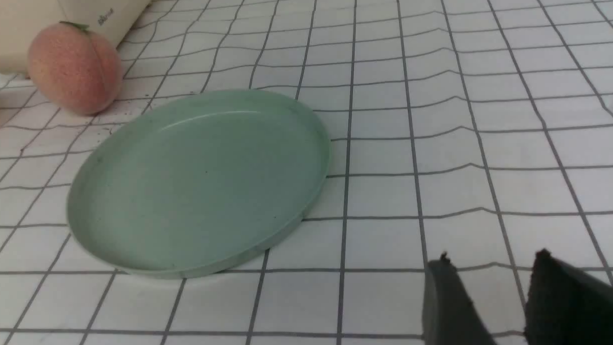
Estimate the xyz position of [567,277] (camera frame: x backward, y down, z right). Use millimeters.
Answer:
(-95, 22, 55)

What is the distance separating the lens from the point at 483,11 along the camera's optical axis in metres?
0.471

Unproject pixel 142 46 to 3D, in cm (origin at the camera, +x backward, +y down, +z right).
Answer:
(-53.7, -14.7, -19.1)

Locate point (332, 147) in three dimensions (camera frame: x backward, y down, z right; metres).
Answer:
(-0.348, -0.019, 0.020)

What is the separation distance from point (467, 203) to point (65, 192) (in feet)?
0.978

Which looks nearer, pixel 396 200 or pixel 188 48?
pixel 396 200

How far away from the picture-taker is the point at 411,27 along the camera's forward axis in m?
0.471

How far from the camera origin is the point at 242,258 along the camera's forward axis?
0.273 meters

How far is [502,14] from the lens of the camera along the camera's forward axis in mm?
460

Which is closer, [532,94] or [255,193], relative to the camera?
[255,193]

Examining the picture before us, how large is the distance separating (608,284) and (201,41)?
449 millimetres

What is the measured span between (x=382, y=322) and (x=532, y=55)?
29.0 centimetres

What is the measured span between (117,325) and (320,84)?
10.20 inches

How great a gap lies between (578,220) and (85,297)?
0.298 meters

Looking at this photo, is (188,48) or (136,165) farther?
(188,48)

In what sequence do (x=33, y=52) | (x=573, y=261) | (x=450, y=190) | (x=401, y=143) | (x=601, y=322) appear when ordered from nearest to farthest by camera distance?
(x=601, y=322), (x=573, y=261), (x=450, y=190), (x=401, y=143), (x=33, y=52)

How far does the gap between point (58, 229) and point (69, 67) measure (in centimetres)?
14.6

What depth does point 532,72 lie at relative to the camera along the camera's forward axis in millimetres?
379

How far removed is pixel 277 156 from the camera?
344 millimetres

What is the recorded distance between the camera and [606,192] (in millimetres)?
275

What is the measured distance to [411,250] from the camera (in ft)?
0.872

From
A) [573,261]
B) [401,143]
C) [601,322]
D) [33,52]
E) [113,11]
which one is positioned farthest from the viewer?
[113,11]

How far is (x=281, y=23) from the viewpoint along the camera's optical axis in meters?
0.527
